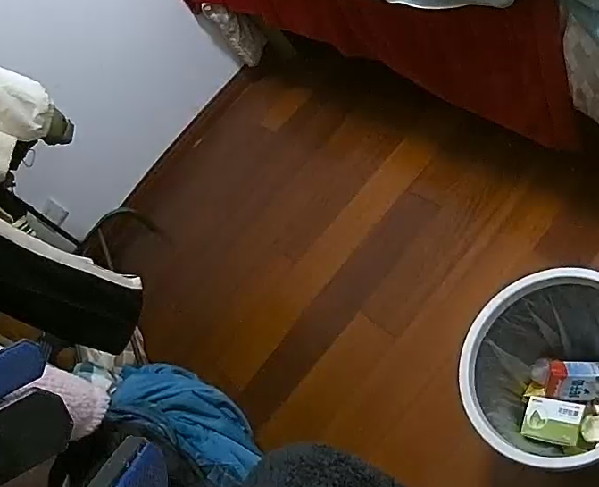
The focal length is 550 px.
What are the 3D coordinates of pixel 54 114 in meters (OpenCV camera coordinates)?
(-0.612, -0.319, 1.239)

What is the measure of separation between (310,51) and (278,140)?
0.433 m

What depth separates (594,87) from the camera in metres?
0.732

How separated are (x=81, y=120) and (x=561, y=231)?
151.5cm

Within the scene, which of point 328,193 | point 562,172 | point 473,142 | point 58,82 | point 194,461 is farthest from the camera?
point 58,82

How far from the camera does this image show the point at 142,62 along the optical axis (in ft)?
5.787

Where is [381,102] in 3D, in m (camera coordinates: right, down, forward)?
(0.216, -0.388, 1.464)

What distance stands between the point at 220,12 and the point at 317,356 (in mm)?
1229

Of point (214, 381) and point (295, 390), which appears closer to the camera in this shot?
point (295, 390)

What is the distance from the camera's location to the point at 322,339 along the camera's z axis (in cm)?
114.0

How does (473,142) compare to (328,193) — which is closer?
(473,142)

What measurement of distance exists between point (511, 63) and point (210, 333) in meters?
0.932

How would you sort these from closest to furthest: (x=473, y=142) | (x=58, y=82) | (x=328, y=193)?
(x=473, y=142), (x=328, y=193), (x=58, y=82)

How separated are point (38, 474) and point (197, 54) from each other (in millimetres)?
1444

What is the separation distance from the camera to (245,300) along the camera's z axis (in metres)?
1.345

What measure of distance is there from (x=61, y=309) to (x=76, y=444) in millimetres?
251

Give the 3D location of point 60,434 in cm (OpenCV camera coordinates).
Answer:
(-6.3, 4.6, 12.5)

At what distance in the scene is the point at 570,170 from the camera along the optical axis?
1.004 metres

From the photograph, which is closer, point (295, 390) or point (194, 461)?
point (194, 461)

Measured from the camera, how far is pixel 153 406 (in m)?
0.955

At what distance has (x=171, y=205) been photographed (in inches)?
71.11

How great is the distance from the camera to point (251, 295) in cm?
134.0

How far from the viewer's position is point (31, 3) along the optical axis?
4.861ft
